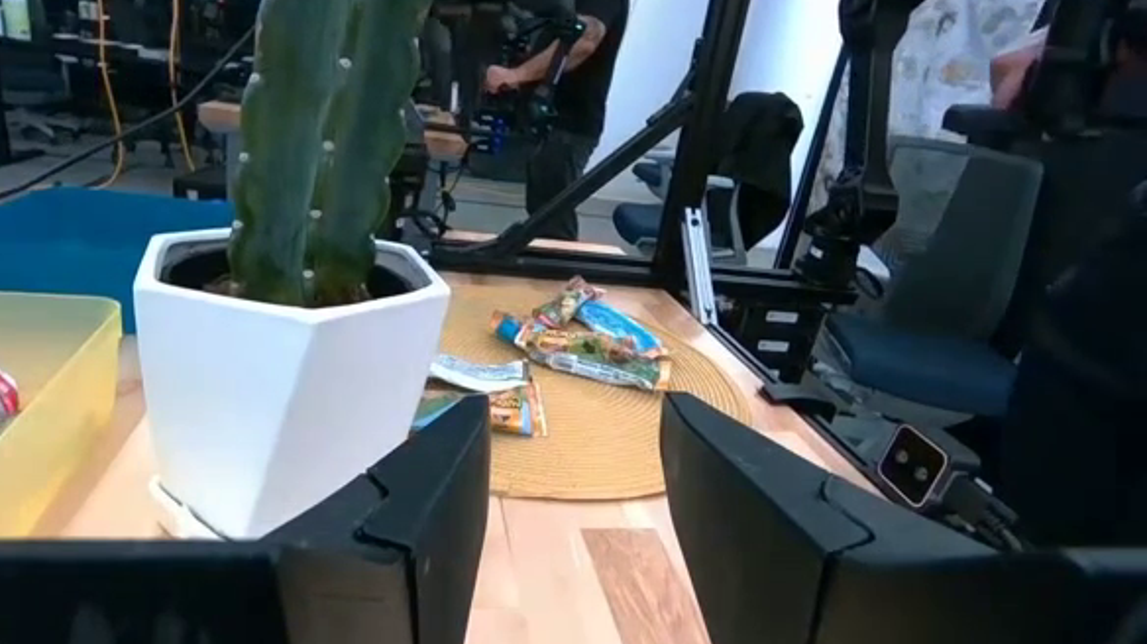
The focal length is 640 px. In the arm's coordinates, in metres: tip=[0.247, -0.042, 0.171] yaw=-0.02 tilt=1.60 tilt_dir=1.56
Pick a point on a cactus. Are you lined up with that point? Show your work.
Cactus: at (346, 2)
Where the gripper would land, going straight down: below the image
Error right in the image ≈ -0.091 m
Error up in the image ≈ 0.170 m
Image right, in the arm's axes = (cos(yaw), sin(yaw)) = (cos(-0.02), sin(-0.02)) = (1.000, -0.020)
Image up, in the arm's axes = (-sin(yaw), cos(yaw)) = (0.020, 1.000)
Move = error right × image right + error up × image up = -0.091 × (1.000, -0.020) + 0.170 × (0.020, 1.000) = (-0.088, 0.172) m
New position = tip + move = (0.247, -0.042) + (-0.088, 0.172) = (0.159, 0.130) m
Distance to move = √((-0.088)² + 0.172²) = 0.193 m
Lined up (within 0.02 m)? 0.193 ≥ 0.02, so no
